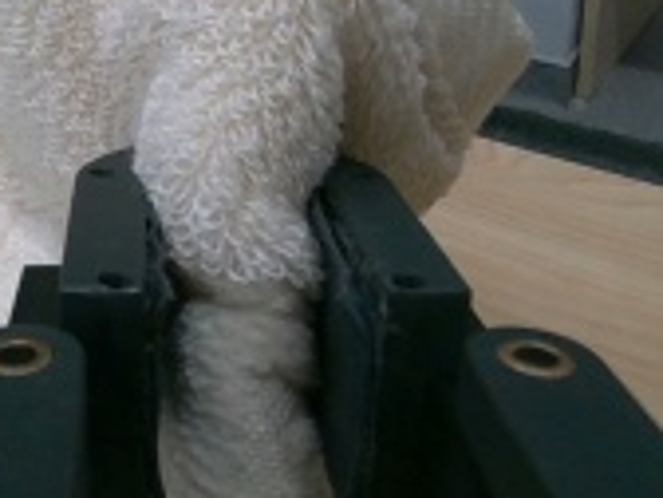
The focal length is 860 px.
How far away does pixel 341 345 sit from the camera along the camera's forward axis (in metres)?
0.084

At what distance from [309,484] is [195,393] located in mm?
15

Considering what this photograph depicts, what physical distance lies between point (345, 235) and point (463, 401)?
2.0 cm

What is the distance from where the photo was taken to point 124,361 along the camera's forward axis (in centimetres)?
7.4

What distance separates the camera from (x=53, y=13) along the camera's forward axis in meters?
0.109

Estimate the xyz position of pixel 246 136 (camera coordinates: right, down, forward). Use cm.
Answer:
(-0.9, -1.1, 8.7)

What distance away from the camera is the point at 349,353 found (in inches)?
3.27

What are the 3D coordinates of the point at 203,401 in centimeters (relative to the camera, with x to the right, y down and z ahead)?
(-1.3, 1.5, 8.6)

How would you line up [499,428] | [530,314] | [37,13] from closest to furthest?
[499,428], [37,13], [530,314]

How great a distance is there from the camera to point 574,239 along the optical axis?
479 mm

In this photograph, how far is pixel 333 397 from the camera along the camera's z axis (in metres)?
0.087

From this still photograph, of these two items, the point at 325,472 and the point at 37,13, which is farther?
the point at 37,13

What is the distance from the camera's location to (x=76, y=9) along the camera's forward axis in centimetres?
10.7

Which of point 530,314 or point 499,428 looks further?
point 530,314

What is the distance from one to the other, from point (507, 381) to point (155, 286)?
3.2cm

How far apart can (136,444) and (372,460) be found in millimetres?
21

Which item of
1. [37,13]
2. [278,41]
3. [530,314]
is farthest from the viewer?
[530,314]

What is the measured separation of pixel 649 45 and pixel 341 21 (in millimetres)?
1722

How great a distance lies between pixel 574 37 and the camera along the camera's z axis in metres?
1.510

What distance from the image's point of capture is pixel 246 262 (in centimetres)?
8.6

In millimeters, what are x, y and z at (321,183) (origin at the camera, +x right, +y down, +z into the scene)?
(-1, -7, 94)

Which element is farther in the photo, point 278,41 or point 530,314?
point 530,314

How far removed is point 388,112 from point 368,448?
39mm
